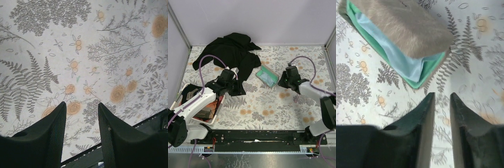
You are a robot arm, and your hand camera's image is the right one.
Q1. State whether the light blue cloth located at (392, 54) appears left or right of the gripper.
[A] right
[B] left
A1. [B]

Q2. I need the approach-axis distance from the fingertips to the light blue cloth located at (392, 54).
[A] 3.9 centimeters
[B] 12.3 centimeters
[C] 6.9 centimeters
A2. [C]

